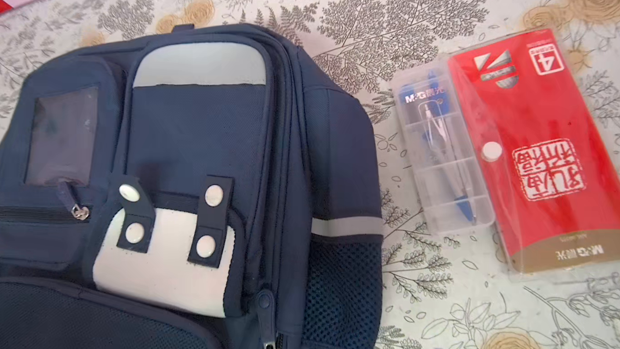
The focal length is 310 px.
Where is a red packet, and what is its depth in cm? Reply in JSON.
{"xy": [567, 220], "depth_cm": 20.0}
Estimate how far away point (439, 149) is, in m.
0.23
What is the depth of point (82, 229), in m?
0.23
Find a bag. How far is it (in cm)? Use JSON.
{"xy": [174, 222], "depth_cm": 21.0}
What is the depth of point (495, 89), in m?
0.23
